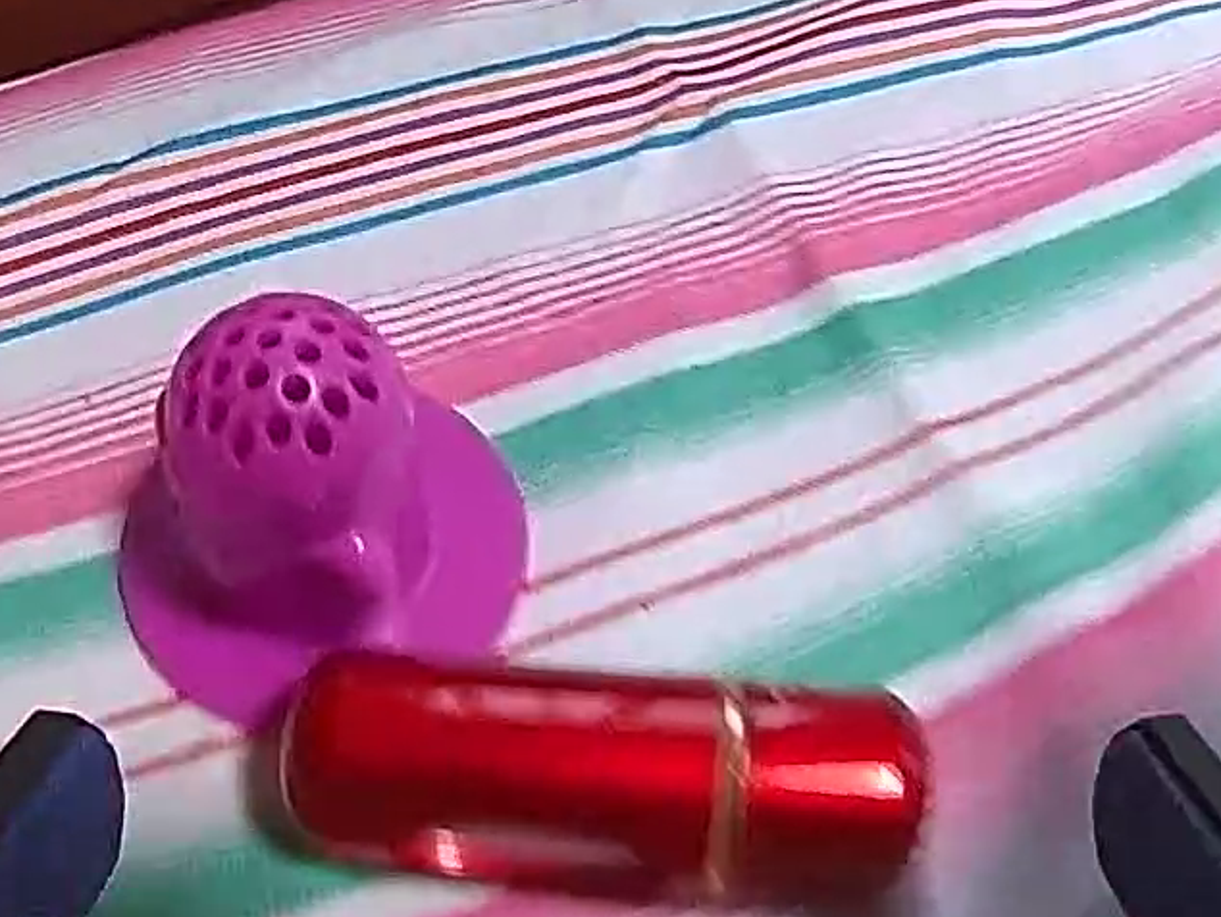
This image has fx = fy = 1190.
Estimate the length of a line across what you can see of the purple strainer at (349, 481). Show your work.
Physical size: about 5.5 cm
Endpoints: (120, 557), (484, 437)
Apparent size = sqrt((484 - 120)^2 + (557 - 437)^2) = 383 px
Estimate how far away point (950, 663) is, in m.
0.153
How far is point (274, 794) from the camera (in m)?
0.136
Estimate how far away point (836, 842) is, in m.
0.119
